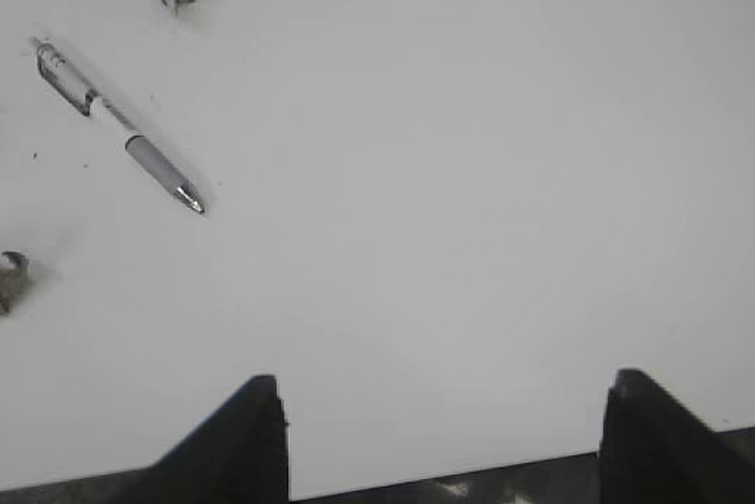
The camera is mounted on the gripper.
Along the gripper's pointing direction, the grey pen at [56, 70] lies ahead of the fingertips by 304 millimetres.
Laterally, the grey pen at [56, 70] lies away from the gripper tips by 202 millimetres to the left.
